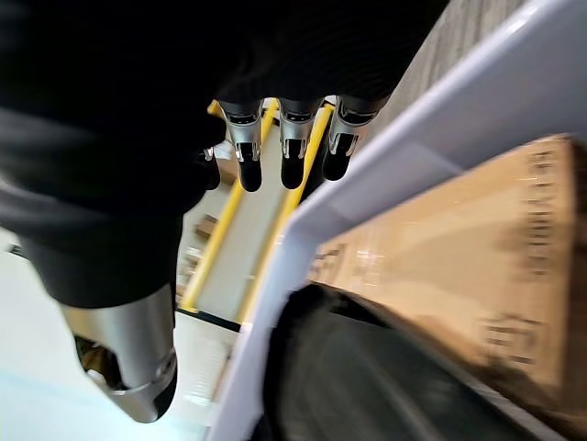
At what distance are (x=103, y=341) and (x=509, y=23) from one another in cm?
21.9

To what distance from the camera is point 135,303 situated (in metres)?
0.07

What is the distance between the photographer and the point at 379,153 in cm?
23.1

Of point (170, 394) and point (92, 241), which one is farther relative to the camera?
point (170, 394)

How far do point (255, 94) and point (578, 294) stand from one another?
0.433 feet

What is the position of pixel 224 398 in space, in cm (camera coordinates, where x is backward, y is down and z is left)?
(-34.6, 19.6, 6.6)

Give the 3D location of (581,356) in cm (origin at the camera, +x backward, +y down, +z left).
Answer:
(-9.8, 4.2, -10.5)

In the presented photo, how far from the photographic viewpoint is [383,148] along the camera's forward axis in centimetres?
22.6

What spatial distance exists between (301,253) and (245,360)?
5.85 inches

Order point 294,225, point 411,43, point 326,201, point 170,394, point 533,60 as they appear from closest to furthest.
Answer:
point 411,43 < point 170,394 < point 533,60 < point 326,201 < point 294,225

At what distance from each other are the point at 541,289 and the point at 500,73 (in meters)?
0.11

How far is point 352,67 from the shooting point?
2.84 inches

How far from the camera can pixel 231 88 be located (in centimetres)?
7.1

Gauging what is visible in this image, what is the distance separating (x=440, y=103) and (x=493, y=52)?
0.117 feet

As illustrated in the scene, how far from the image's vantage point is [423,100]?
0.634 feet

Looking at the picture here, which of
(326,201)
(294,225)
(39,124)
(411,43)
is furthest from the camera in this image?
(294,225)

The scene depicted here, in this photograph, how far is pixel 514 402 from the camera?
4.22 inches

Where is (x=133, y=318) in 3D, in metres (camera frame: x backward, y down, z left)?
(-0.071, 0.021, 0.036)

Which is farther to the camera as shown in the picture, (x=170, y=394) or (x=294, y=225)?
(x=294, y=225)

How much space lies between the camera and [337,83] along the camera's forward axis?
0.08 m

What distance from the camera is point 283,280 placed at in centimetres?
36.9

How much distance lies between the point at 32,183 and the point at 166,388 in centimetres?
7.1
